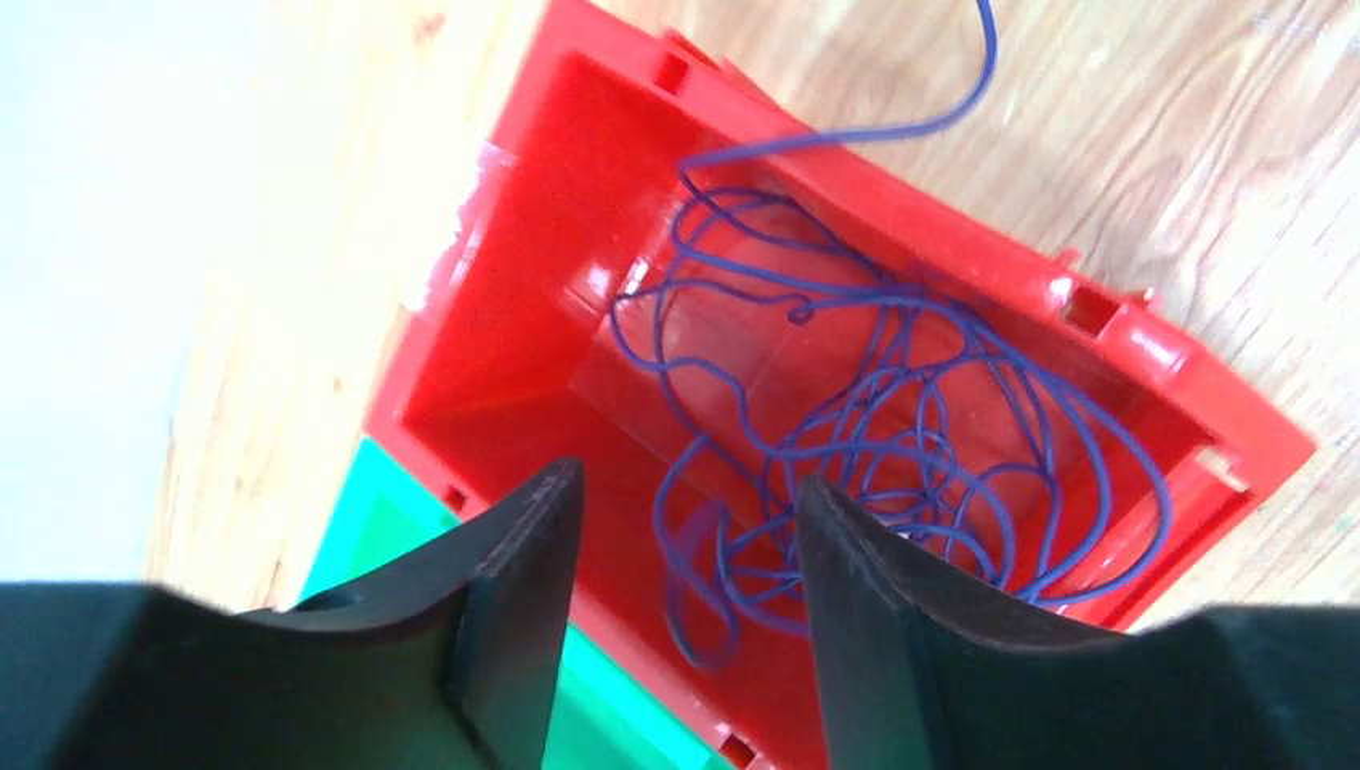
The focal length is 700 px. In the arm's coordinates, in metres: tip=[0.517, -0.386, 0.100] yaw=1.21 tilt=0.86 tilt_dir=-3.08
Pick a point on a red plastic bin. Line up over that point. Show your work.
Red plastic bin: at (512, 392)
Where the gripper would land: (790, 432)
Error right in the picture ≈ -0.077 m
Error up in the picture ≈ 0.012 m
Picture right, in the arm's axes = (cos(yaw), sin(yaw)) = (cos(1.21), sin(1.21)) = (0.353, 0.936)
Picture up, in the arm's axes = (-sin(yaw), cos(yaw)) = (-0.936, 0.353)
Move = error right * picture right + error up * picture up = -0.077 * (0.353, 0.936) + 0.012 * (-0.936, 0.353) = (-0.038, -0.068) m
Target = tip + move = (0.517, -0.386) + (-0.038, -0.068) = (0.479, -0.454) m
Distance to move = sqrt((-0.038)^2 + (-0.068)^2) = 0.078 m
Lined up already (within 0.02 m)? 0.078 >= 0.02, so no
